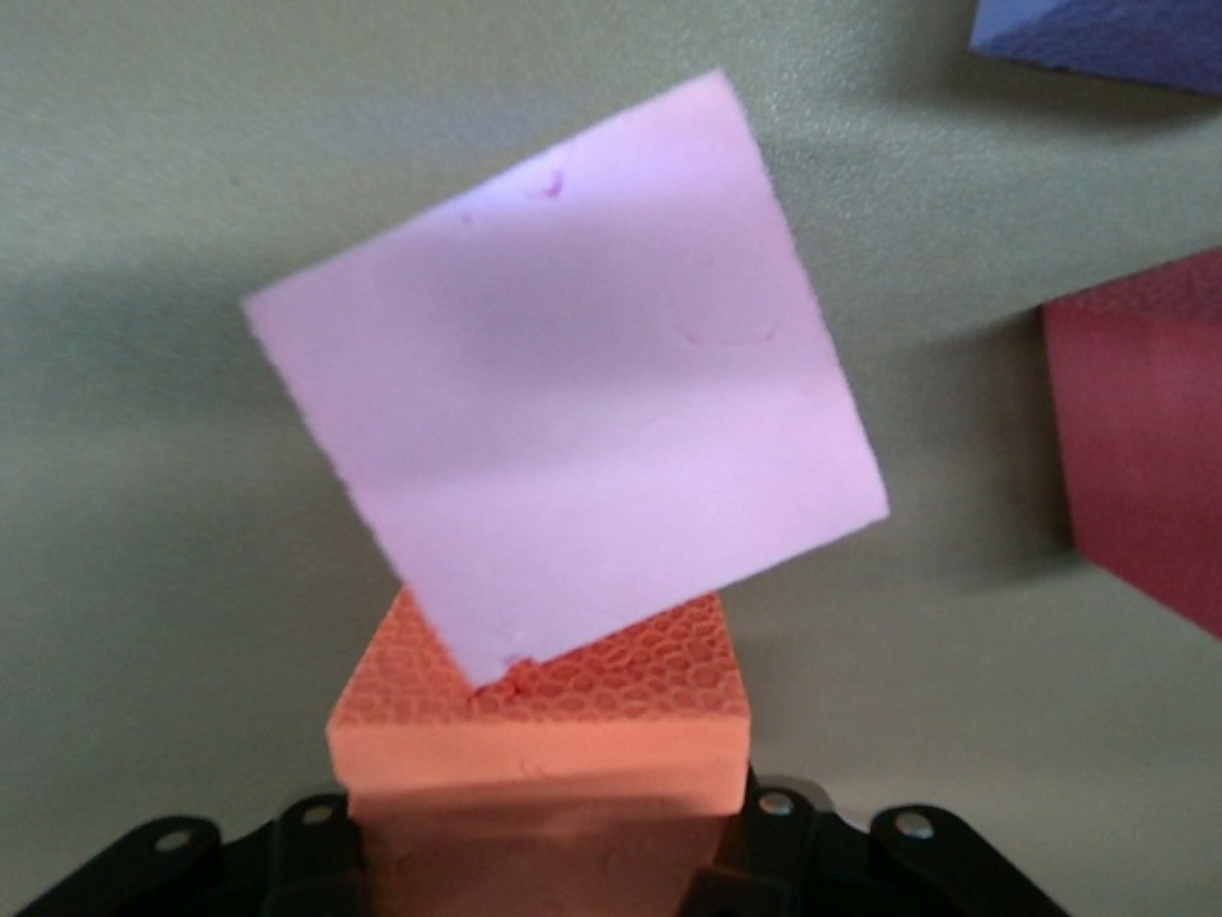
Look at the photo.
Does a leftward nudge carry the purple block at column 1165, row 42 toward the centre or away from the centre of the image? Format: JSON
=> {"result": "toward the centre"}
The gripper is over the pale pink block at column 569, row 390 and must go to the purple block at column 1165, row 42. Which way across the image should it move, left or right? Format: JSON
=> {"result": "right"}
If the picture were flipped upside down, would the purple block at column 1165, row 42 be above the pale pink block at column 569, row 390? Format: JSON
=> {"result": "no"}
